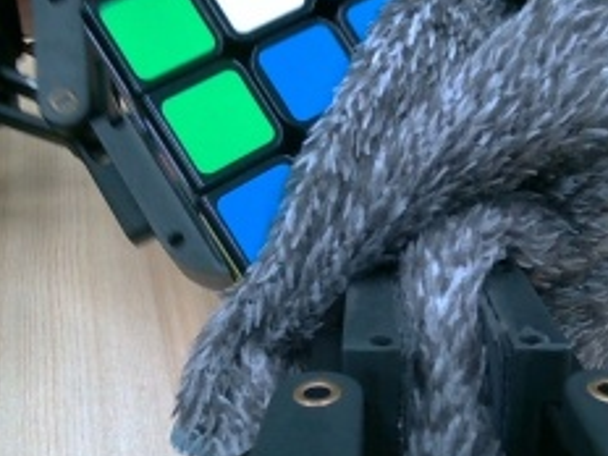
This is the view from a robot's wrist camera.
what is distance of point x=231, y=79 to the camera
5 inches
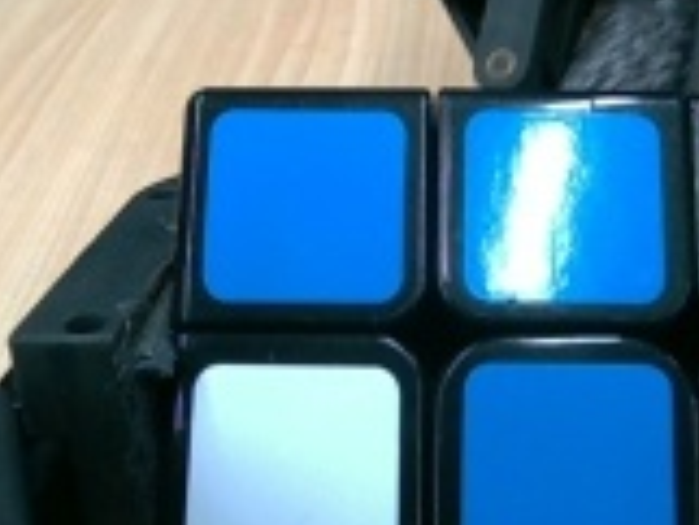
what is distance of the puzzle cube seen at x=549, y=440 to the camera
3 inches
